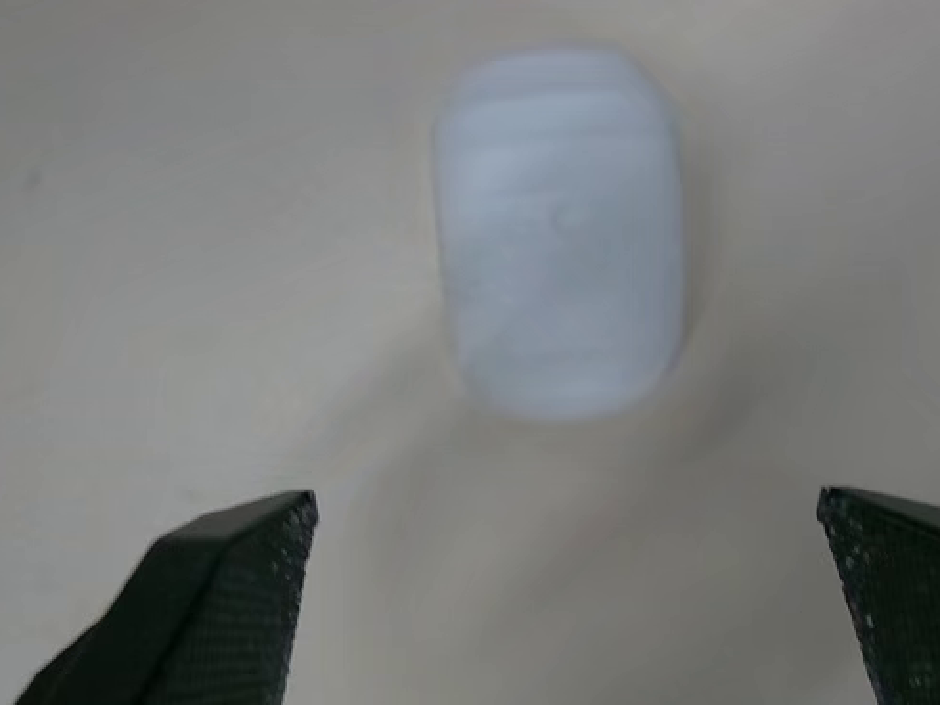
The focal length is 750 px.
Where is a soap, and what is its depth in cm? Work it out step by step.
Position in the image: (559, 227)
Opposite edges: (438, 243), (683, 227)
Apparent span = sqrt((683 - 438)**2 + (243 - 227)**2) = 246 px
Actual span ~ 4.2 cm
Distance = focal length * actual span / apparent span = 750 * 4.2 / 246 = 12.8 cm
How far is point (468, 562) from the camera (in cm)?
13.6
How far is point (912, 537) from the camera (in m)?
0.080
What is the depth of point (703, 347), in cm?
13.0
